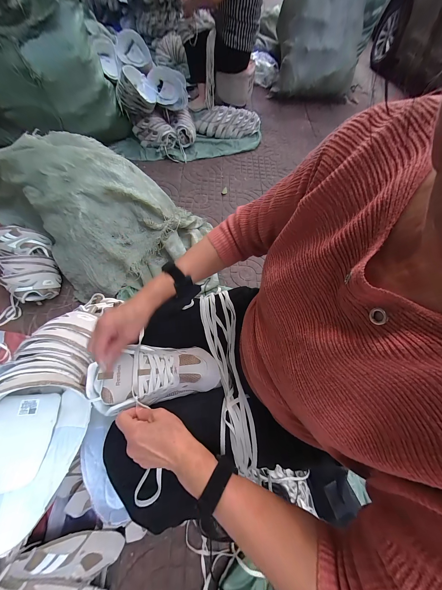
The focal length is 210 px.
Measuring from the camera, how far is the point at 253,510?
0.241m

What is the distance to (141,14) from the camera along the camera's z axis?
1366 millimetres

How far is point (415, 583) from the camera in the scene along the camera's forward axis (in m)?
0.149

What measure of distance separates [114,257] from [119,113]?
1.003m

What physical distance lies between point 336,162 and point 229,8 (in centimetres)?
148.3

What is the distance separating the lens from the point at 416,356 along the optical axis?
13.9 centimetres

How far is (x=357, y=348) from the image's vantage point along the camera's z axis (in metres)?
0.172

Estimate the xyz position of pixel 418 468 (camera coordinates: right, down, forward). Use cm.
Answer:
(13.5, 11.8, 14.4)

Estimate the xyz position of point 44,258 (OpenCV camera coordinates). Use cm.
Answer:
(-64.2, -13.3, 76.7)

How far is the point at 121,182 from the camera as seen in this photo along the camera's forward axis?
70.2 cm

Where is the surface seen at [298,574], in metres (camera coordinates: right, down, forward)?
(0.075, 0.269, 0.203)

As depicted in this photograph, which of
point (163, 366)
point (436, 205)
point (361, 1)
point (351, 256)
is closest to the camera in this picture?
point (436, 205)

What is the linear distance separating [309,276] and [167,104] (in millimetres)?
1453

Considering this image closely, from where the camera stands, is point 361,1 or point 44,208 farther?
point 361,1

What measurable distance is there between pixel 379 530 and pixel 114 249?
32.39 inches

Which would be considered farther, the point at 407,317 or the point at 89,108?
the point at 89,108

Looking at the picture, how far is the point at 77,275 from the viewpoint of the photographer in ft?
2.576

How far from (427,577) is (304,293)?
0.224 m

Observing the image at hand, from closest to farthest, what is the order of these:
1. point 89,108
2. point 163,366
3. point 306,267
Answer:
point 306,267 → point 163,366 → point 89,108

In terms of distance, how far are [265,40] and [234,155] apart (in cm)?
95.1

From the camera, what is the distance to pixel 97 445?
17.31 inches

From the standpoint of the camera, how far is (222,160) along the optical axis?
137.4 cm

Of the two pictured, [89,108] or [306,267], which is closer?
[306,267]
